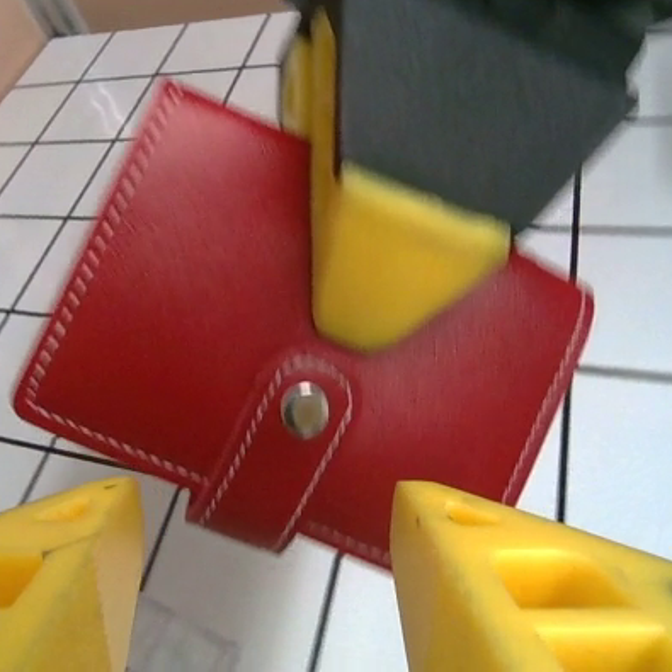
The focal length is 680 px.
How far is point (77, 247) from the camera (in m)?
0.555
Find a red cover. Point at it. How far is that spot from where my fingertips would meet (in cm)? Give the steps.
Where the fingertips would meet: pixel (267, 512), depth ≈ 9.4 cm
Red cover: pixel (179, 339), depth ≈ 13.3 cm
Ahead = object depth - fingertip depth = 13.3 - 9.4 = 3.9 cm
Right of the fingertips ≈ -1.7 cm
Down from the fingertips ≈ -2.0 cm
Distance = √(ahead² + right² + down²) = √(3.9² + (-1.7)² + (-2.0)²) = 4.7 cm
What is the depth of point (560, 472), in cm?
32.8
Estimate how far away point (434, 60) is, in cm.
11.4
